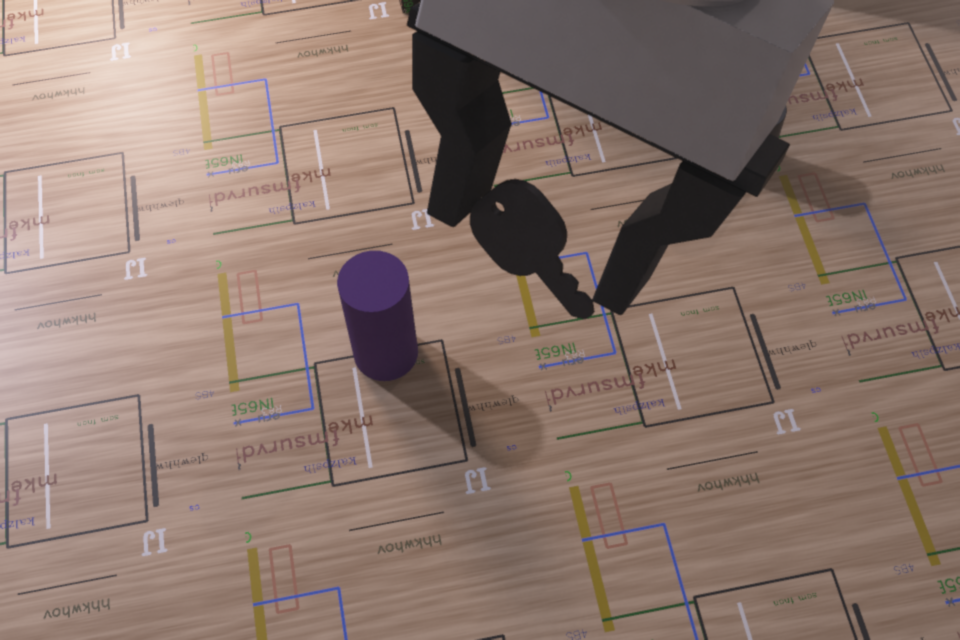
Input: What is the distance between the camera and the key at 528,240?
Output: 34 centimeters
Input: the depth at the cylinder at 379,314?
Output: 63 centimeters
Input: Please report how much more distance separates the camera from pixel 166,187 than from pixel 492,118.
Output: 43 centimeters
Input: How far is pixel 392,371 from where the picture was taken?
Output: 68 centimeters
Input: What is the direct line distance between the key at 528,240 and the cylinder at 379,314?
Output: 29 centimeters
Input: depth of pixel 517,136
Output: 77 centimeters
